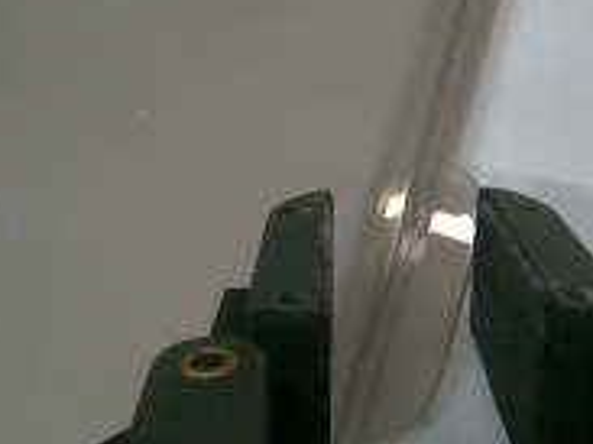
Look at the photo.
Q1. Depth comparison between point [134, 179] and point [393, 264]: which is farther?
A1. point [134, 179]

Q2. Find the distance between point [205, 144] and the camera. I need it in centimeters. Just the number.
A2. 14.1

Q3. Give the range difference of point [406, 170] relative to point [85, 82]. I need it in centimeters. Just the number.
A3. -6.4

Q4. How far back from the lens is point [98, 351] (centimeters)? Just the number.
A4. 13.3

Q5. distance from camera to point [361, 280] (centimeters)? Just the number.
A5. 10.8

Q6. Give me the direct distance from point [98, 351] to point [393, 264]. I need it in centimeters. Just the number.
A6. 6.0

